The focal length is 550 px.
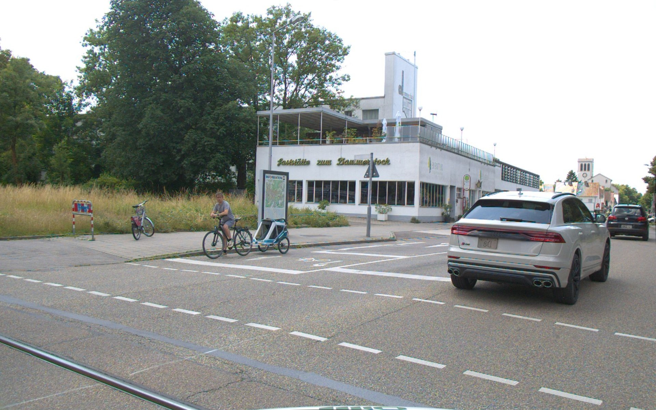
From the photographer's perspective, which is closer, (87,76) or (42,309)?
(42,309)

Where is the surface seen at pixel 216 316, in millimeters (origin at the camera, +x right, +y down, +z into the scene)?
(-1503, 1414, 7102)

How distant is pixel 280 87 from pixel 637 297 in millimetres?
49586

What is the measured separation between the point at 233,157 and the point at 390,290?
120 ft

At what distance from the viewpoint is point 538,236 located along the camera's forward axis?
8010 millimetres

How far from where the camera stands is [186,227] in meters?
21.0

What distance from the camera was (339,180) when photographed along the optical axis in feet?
125

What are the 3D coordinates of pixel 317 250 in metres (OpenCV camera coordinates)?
(-0.49, 1.47, 17.28)

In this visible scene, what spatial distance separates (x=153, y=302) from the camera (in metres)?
8.06

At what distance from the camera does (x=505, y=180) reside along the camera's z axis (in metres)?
79.1

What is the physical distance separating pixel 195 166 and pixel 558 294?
36.0 m

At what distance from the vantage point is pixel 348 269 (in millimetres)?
12265

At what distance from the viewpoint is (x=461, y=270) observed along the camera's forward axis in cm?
843

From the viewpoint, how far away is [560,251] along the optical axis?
7950 millimetres

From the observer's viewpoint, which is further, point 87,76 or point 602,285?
point 87,76

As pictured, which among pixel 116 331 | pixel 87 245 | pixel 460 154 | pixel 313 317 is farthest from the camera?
pixel 460 154

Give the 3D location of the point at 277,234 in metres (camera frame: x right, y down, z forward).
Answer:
(-1.59, 0.88, 15.63)

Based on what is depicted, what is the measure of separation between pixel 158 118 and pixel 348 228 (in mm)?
20046

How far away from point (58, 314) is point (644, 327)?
24.9 ft

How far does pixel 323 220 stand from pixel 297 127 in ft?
66.7

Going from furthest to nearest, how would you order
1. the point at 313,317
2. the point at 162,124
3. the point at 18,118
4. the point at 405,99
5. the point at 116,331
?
1. the point at 405,99
2. the point at 18,118
3. the point at 162,124
4. the point at 313,317
5. the point at 116,331

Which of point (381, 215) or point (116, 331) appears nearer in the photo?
point (116, 331)

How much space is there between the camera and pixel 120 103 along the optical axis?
154ft
